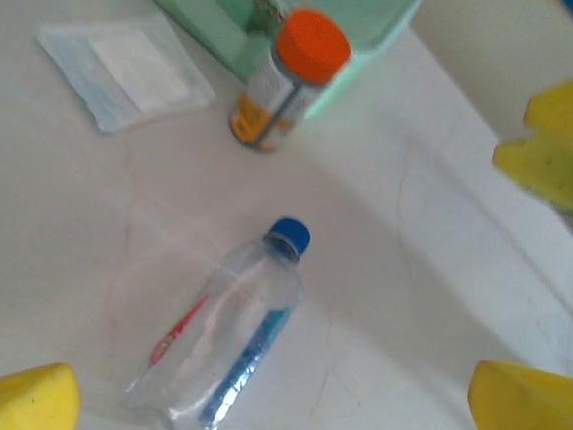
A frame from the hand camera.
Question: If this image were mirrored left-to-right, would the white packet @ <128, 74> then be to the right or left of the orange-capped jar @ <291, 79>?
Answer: right

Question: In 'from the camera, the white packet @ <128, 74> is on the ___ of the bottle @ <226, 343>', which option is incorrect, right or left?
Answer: right

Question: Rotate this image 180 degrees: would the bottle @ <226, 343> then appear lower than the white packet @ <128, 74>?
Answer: no

